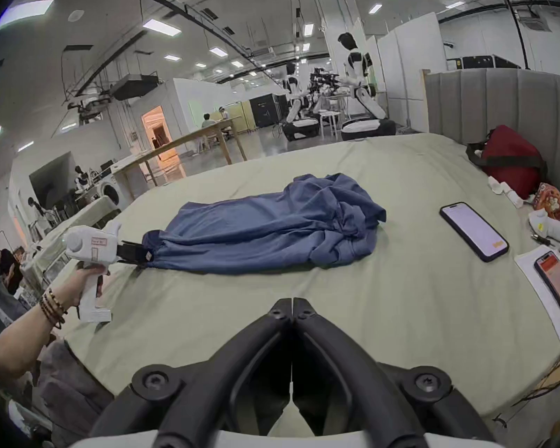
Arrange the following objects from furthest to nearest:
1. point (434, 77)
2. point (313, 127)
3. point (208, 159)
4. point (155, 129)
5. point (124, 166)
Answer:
point (155, 129) > point (208, 159) > point (313, 127) > point (124, 166) > point (434, 77)

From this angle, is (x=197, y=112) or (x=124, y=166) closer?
(x=124, y=166)

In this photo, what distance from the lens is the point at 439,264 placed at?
0.235m

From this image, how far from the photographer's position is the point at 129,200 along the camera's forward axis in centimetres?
227.8

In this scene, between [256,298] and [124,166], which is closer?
[256,298]

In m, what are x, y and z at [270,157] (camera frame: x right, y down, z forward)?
(-0.053, -0.357, 1.030)

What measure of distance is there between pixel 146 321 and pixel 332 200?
415 millimetres

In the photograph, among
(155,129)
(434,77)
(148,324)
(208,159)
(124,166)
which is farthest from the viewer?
(155,129)

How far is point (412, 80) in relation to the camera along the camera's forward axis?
6.372 feet

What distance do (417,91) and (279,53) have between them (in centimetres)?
721.1

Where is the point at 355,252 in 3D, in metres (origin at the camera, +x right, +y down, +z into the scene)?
(0.121, 0.046, 0.300)

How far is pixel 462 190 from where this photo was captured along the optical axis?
1.140 ft

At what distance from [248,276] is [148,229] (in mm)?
537

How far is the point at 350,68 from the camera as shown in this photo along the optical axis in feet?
5.813

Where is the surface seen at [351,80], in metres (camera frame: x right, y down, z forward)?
(0.778, -1.615, 1.739)

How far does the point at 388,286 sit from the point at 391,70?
386.3 cm

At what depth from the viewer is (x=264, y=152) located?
3535 mm

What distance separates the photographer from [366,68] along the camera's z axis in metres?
1.697

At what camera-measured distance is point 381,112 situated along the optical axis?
1.991m

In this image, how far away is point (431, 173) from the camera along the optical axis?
0.454m

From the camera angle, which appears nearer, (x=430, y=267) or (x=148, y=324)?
(x=430, y=267)

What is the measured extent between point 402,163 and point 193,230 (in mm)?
681

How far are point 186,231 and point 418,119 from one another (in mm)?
3295
